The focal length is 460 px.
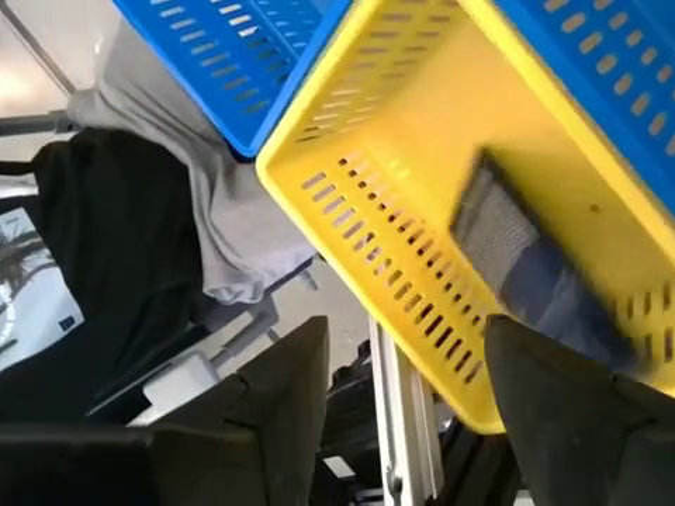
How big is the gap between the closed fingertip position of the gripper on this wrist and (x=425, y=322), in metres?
0.096

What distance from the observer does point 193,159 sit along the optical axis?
71.9cm

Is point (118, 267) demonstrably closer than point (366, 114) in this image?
No

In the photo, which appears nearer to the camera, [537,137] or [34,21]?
[537,137]

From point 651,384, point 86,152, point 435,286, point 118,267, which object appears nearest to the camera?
point 651,384

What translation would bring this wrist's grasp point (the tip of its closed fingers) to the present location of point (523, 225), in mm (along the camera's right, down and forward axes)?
(56, -30, 67)

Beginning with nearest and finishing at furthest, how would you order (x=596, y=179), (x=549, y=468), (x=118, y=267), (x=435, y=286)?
(x=549, y=468), (x=596, y=179), (x=435, y=286), (x=118, y=267)

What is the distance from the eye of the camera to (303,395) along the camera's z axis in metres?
0.077

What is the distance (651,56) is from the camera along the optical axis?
0.132 metres

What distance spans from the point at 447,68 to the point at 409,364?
0.415 feet

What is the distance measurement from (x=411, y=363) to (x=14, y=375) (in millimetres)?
540

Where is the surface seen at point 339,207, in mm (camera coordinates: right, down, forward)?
(1, -20, 203)

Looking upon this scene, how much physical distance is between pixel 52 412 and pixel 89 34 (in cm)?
167.3

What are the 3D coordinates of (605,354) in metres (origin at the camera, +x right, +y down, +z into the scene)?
(0.098, 0.037, 0.160)

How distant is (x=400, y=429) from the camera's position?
0.632ft

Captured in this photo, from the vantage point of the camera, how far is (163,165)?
70.9 centimetres

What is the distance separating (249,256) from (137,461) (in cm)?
68.7

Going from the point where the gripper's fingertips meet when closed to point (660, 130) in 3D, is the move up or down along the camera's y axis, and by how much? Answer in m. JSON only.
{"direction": "up", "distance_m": 0.052}

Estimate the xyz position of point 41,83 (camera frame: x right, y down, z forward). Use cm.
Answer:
(-134.6, -77.2, 215.1)

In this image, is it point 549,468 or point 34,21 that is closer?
point 549,468

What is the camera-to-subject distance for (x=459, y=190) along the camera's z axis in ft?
0.654

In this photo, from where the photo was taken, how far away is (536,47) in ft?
0.356

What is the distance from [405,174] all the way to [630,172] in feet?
0.371

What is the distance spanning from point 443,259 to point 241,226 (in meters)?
0.508

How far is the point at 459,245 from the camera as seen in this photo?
0.672 feet

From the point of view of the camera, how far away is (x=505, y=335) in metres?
0.092

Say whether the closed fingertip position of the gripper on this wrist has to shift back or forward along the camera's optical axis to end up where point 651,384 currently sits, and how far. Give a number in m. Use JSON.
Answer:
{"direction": "forward", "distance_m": 0.033}
